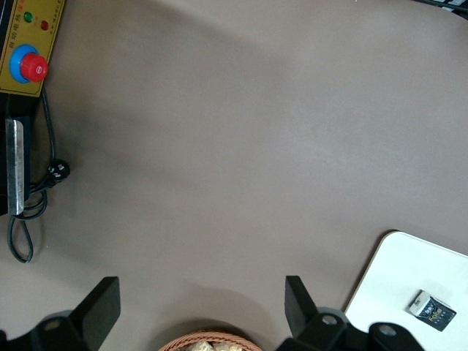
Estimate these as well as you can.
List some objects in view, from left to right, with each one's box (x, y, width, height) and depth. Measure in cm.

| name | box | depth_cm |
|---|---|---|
| yellow control box | [0, 0, 65, 97] | 44.0 |
| wicker basket | [159, 331, 103, 20] | 53.9 |
| white tray | [346, 232, 122, 119] | 53.3 |

